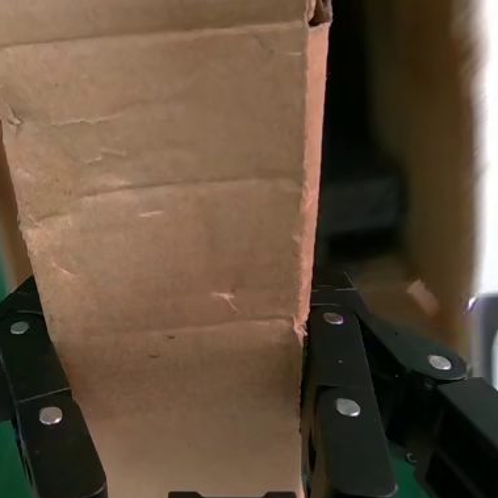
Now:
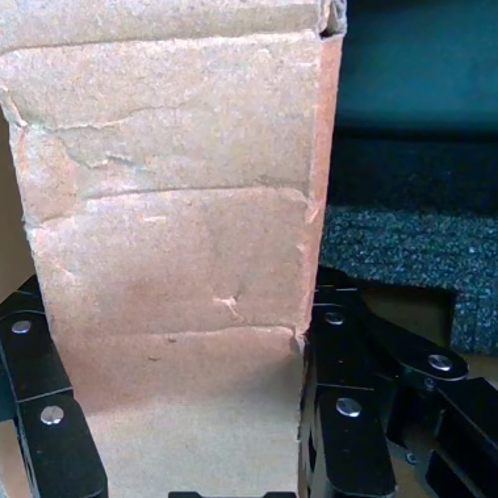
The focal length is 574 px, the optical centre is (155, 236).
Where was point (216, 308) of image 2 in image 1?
moved
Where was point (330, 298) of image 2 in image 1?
on the gripper
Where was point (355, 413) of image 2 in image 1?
on the gripper
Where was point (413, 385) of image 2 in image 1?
on the gripper
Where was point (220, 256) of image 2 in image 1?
moved
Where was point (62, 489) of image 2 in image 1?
on the gripper
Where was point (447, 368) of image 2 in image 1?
on the gripper
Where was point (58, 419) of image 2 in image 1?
on the gripper
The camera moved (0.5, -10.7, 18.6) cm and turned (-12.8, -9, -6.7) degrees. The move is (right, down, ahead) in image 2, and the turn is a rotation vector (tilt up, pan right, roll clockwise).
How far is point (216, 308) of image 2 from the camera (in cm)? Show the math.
Match in image 1: it moved, so can't triangulate
Depth ≈ 11.6 cm
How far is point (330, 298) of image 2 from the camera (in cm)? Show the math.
Match in image 1: it moves with the camera, so can't triangulate
Depth ≈ 13.7 cm
